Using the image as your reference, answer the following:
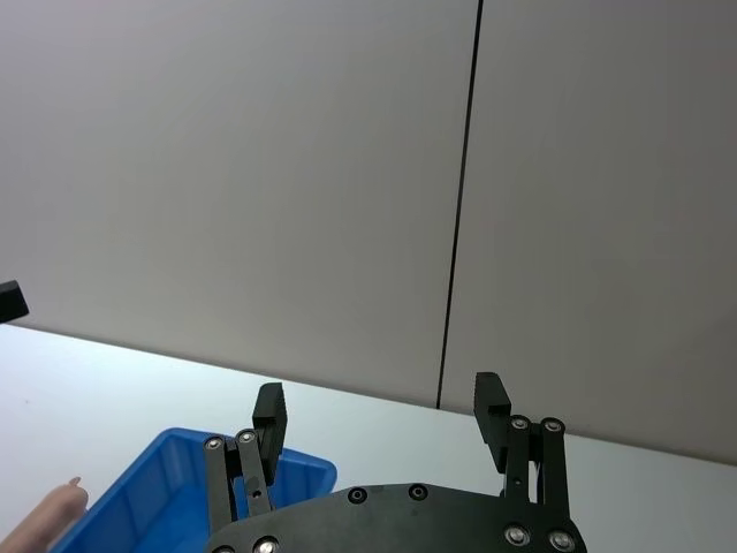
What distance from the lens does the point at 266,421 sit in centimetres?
15.9

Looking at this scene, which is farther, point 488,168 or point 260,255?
point 260,255

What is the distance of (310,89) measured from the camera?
478 millimetres

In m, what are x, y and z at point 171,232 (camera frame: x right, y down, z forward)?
(-0.254, -0.058, 0.588)

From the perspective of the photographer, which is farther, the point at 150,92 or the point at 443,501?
the point at 150,92

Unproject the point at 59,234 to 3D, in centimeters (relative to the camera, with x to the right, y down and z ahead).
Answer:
(-43.4, -6.0, 63.5)

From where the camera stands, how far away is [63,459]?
48.7 centimetres

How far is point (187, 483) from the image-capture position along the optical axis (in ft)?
1.48

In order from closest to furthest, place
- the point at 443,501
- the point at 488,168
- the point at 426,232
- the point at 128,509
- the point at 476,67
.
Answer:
the point at 443,501 < the point at 128,509 < the point at 476,67 < the point at 488,168 < the point at 426,232

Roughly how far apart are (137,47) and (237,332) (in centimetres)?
36.3

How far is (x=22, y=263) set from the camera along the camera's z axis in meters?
0.67

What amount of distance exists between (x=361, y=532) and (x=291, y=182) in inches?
18.01

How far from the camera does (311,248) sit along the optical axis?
21.46 inches

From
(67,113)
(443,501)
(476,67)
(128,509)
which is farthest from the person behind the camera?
(67,113)

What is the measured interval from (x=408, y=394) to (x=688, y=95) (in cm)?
43.1

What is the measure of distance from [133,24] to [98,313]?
0.40 m

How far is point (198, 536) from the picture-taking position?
407mm

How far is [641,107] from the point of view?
1.328 feet

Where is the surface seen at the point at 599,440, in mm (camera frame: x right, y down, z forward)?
(274, 193, 530)

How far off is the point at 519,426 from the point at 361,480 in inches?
14.36

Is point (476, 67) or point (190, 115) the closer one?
point (476, 67)

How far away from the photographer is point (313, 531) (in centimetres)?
10.4

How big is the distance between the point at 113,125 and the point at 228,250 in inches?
8.12
